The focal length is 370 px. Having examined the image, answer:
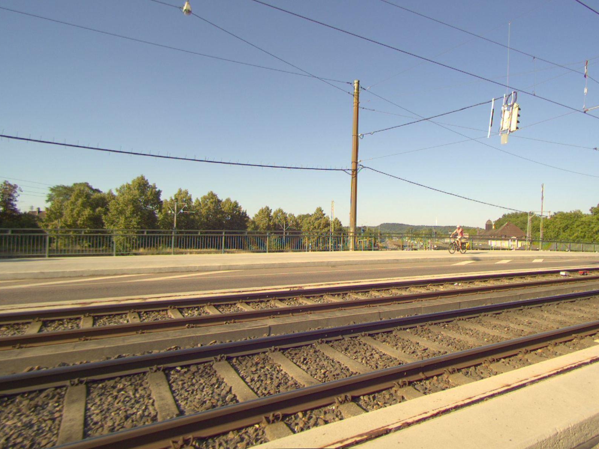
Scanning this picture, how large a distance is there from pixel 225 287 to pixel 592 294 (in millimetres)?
9095

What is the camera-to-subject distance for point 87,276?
12.9 meters

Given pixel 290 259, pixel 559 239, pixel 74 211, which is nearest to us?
pixel 290 259

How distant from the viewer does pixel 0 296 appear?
9103 millimetres

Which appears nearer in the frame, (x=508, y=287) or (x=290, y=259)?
(x=508, y=287)

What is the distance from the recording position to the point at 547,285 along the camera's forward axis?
8.75 metres

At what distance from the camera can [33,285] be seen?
430 inches

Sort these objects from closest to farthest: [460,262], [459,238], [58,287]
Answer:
1. [58,287]
2. [460,262]
3. [459,238]

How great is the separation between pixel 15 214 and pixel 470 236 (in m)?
83.2

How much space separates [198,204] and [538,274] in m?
72.3

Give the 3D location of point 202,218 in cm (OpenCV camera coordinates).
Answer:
(-1957, -123, 7582)

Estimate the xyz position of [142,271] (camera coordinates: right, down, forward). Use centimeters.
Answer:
(-587, 170, 1411)

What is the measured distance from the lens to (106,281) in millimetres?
11502

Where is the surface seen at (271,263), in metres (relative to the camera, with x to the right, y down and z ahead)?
(-1.24, 1.69, 16.53)

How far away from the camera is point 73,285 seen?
10768mm

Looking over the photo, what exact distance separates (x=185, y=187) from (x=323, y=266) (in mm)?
58889

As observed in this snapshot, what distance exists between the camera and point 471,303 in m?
7.26

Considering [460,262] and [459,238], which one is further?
[459,238]

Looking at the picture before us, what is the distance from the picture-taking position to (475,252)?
927 inches

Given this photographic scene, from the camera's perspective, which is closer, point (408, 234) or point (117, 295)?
point (117, 295)

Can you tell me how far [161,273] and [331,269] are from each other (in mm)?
6401

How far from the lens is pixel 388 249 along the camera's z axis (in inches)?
953

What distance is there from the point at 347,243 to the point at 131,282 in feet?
51.7
